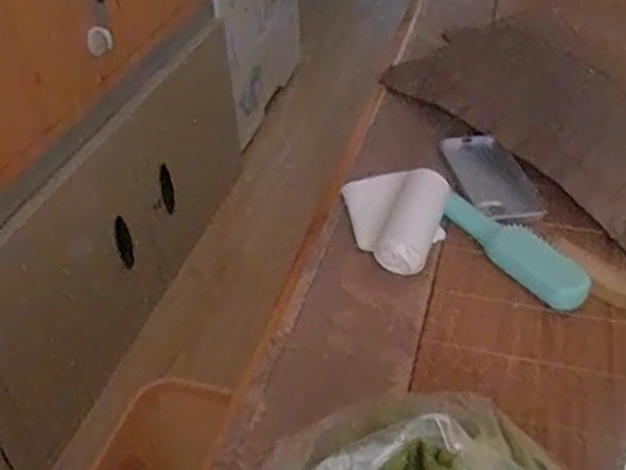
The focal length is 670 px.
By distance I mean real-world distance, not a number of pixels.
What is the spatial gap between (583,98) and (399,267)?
0.314 m

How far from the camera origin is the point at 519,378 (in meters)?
0.530

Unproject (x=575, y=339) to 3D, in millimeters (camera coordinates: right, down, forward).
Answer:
(218, 87, 555)

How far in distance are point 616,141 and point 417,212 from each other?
0.251 metres

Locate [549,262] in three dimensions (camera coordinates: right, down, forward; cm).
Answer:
(20.6, 2.4, 58.4)

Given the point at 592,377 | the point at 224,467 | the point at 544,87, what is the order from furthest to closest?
the point at 544,87 > the point at 592,377 > the point at 224,467

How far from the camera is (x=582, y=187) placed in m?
0.695

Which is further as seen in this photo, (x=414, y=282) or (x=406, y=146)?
(x=406, y=146)

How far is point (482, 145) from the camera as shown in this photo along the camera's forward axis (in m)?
0.780

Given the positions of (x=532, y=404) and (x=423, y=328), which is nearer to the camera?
(x=532, y=404)

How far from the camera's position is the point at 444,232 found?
0.660 metres

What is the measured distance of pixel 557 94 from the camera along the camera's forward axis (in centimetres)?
75.4

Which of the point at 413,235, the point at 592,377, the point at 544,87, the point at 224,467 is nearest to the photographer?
the point at 224,467

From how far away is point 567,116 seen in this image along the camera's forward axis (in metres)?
0.737

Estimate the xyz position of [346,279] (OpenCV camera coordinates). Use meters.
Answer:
(0.030, 0.041, 0.610)

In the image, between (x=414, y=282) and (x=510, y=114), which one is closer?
(x=414, y=282)

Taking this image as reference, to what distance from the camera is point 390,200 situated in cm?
65.6

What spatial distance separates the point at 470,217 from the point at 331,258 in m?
0.137

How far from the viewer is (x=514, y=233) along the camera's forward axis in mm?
605

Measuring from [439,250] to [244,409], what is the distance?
0.252m

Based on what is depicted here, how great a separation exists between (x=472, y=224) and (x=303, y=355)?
211mm

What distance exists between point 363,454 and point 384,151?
508mm

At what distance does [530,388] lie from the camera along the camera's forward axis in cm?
52.4
